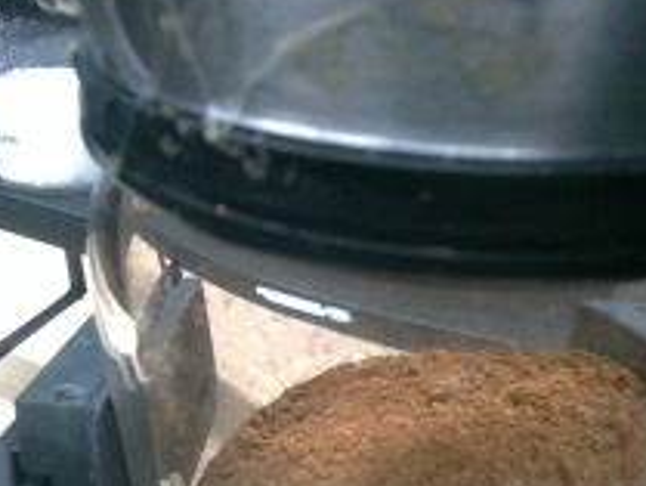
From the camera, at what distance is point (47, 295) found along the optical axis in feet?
1.728

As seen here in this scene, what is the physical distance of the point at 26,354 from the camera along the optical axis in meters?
0.465

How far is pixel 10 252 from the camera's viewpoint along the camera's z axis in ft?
1.898

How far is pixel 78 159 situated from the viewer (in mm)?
235

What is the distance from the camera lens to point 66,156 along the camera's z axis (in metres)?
0.233
